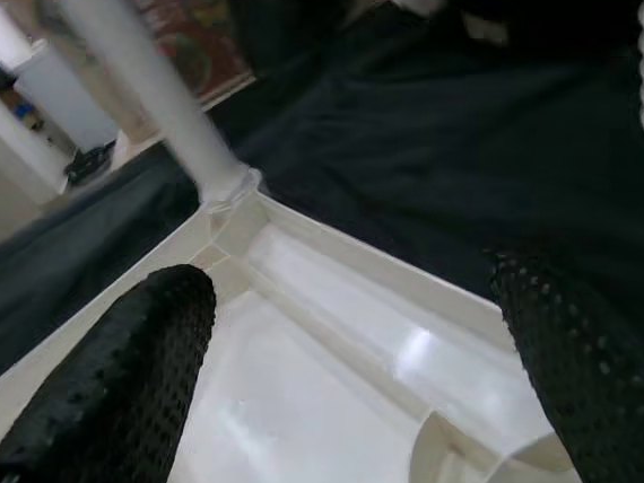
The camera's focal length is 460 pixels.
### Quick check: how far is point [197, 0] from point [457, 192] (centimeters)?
49.7

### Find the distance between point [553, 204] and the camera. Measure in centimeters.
25.6

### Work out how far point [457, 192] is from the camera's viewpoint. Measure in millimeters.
296

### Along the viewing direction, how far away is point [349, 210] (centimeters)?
32.6

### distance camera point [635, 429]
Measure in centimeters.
6.0

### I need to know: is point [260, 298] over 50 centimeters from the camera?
no

